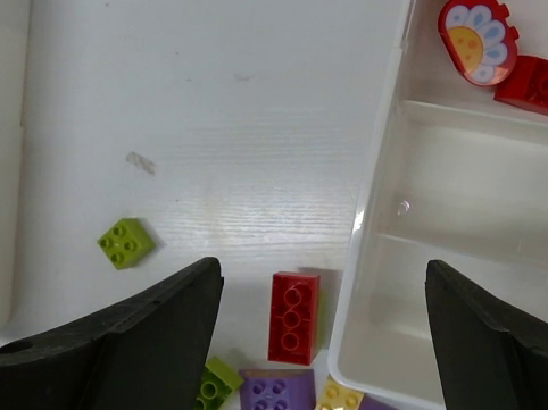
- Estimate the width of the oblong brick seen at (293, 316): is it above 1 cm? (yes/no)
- Yes.
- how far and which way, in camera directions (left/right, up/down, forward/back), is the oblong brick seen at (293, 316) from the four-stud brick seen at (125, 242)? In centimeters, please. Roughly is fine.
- 14 cm to the right, then 5 cm down, then 4 cm back.
